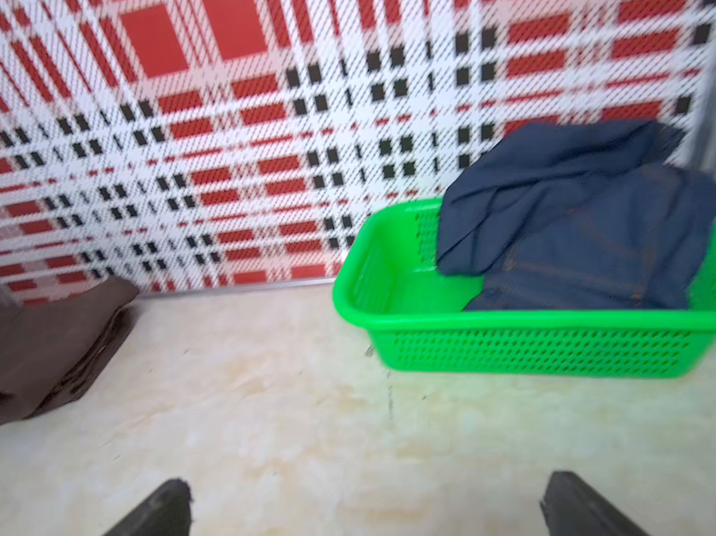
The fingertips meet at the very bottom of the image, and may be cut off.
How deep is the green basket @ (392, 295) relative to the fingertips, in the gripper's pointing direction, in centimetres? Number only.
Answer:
40.4
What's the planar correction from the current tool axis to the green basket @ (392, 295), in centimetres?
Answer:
3.5 to the right, 14.0 down
